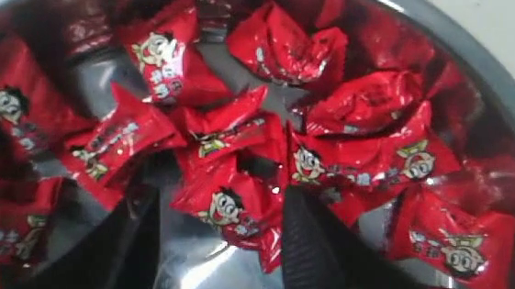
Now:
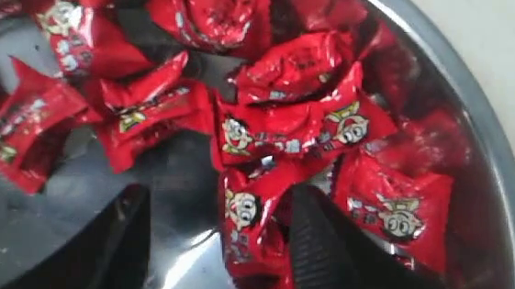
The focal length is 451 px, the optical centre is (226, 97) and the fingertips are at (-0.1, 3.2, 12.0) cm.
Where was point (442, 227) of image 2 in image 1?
[505, 264]
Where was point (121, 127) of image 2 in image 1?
[200, 153]
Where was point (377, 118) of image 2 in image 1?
[443, 156]
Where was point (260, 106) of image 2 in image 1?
[329, 139]
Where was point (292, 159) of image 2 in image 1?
[362, 191]
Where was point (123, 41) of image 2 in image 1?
[208, 73]
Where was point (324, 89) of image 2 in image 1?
[393, 125]
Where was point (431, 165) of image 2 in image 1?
[492, 204]
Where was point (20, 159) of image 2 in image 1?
[109, 176]
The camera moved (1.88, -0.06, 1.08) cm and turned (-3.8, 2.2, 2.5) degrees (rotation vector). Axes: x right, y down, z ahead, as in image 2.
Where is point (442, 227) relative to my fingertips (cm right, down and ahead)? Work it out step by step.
Match in image 1: (505, 264)
Lens distortion: small
With the camera's turn undone = (505, 264) rotated by (3.8, -2.2, -2.5) degrees = (482, 216)
Parallax in x = 482 - 442 = 40 px
Pixels from centre = 482 - 226 = 256 px
Depth = (focal length * move right - pixels from centre * move ahead) / parallax = (451 * 1.88 - 256 * 1.08) / 40 = (847.88 - 276.48) / 40 = 571.4 / 40 = 14.3 cm
Right of the camera ~ 6.7 cm
Down from the camera ~ 4.0 cm
From the fingertips = (right, down, depth) - fingertips = (6.7, 4.0, 14.3) - (-0.1, 3.2, 12.0) = (6.8, 0.8, 2.3) cm
Is that point where the fingertips would close? no
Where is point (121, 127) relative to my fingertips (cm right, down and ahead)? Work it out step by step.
Match in image 1: (200, 153)
Lens distortion: small
With the camera's turn undone = (200, 153) rotated by (3.8, -2.2, -2.5) degrees = (185, 124)
Parallax in x = 185 - 121 = 64 px
Pixels from centre = 185 - 226 = -41 px
Depth = (focal length * move right - pixels from centre * move ahead) / parallax = (451 * 1.88 - (-41) * 1.08) / 64 = (847.88 - (-44.28)) / 64 = 892.16 / 64 = 13.9 cm
Right of the camera = (x - centre x) * depth / focal length = (121 - 226) * 13.9 / 451 = -3.2 cm
Down from the camera = (y - centre y) * depth / focal length = (127 - 97) * 13.9 / 451 = 0.9 cm
From the fingertips = (right, down, depth) - fingertips = (-3.2, 0.9, 13.9) - (-0.1, 3.2, 12.0) = (-3.1, -2.3, 1.9) cm
Is that point where the fingertips would close? no
